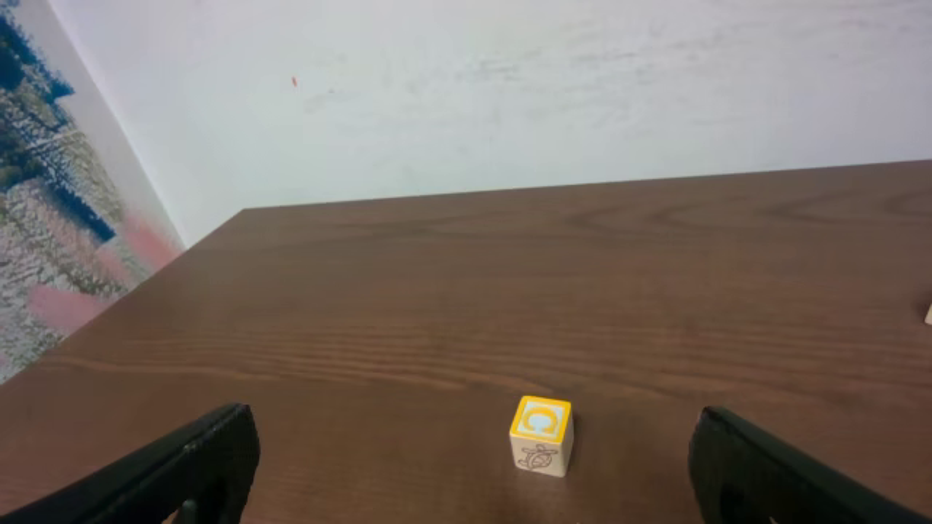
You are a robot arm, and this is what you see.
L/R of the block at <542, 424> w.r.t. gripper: right
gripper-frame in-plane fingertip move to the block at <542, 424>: right 4.1 cm, down 12.4 cm
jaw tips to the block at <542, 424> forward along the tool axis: 12.5 cm
